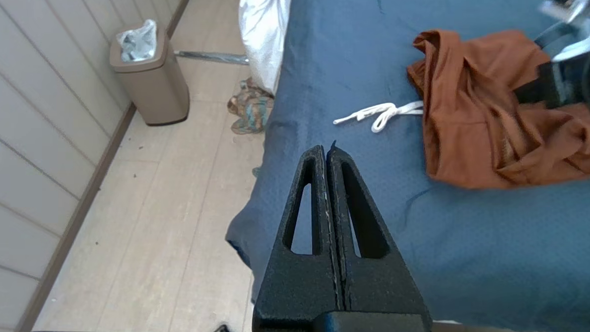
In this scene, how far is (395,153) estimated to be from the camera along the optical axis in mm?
490

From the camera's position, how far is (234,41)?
153.1 centimetres

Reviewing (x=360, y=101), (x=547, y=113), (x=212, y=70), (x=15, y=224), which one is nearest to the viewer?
(x=547, y=113)

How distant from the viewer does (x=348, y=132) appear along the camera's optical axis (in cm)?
50.9

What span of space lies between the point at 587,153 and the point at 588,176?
43 mm

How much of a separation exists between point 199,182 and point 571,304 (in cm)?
102.7

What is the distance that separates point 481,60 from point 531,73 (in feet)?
0.243

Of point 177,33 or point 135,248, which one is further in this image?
point 177,33

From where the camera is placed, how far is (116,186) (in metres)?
1.162

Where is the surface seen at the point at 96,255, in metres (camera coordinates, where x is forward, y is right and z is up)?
(1.040, -0.641, -0.290)

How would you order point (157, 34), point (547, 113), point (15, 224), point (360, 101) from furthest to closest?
point (157, 34)
point (15, 224)
point (360, 101)
point (547, 113)

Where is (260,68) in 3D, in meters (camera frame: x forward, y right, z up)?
(1.133, -0.121, 0.340)

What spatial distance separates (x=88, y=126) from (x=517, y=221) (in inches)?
47.96

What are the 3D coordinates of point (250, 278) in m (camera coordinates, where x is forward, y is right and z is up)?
(0.986, -0.136, -0.344)

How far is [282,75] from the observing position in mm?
651

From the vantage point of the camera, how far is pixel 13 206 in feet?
2.840

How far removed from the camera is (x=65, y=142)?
100.8 cm

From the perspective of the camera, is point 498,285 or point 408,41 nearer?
point 498,285

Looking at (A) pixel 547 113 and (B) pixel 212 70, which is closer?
(A) pixel 547 113

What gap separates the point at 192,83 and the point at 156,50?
32.1cm

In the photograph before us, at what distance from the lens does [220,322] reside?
924 millimetres

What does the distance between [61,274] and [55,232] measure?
5.36 inches

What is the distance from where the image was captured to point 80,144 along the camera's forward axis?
1.065 m
